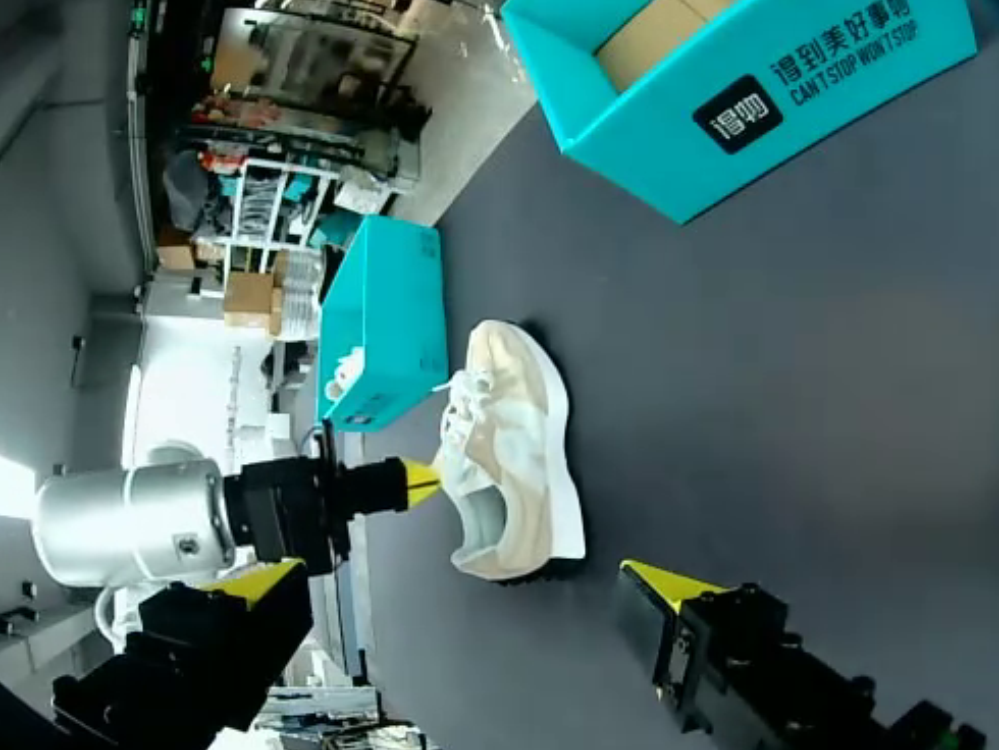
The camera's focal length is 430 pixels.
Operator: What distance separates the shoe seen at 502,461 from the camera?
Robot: 15.2in.
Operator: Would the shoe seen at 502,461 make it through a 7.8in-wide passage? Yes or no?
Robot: Yes.
